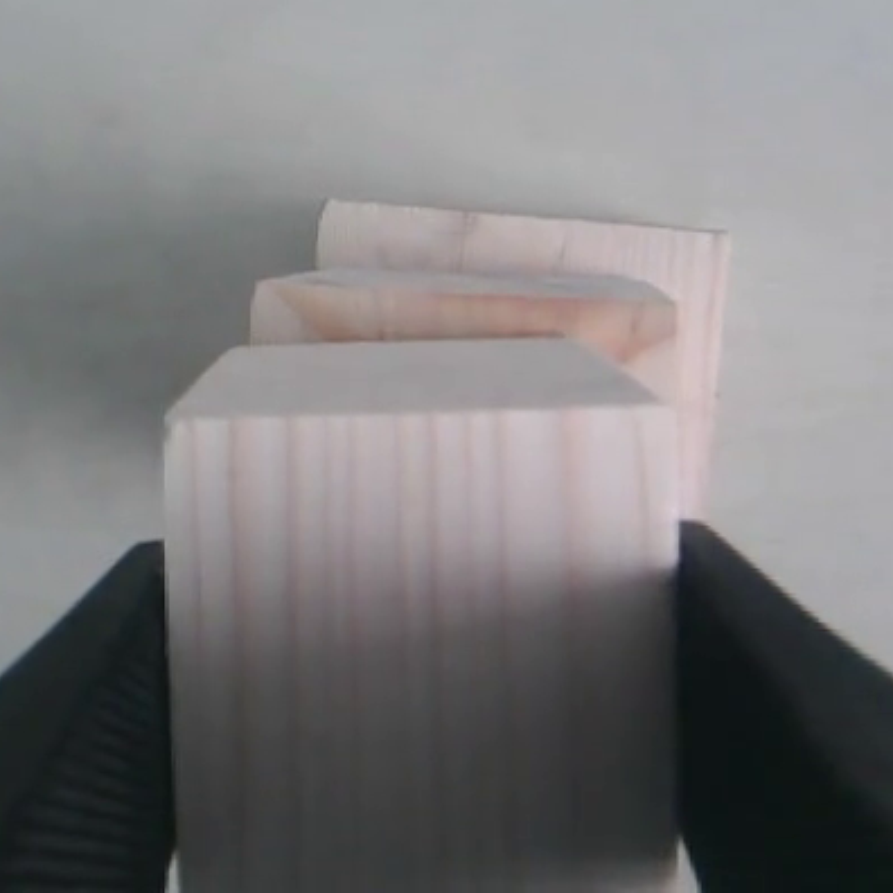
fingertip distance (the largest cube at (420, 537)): 21 millimetres
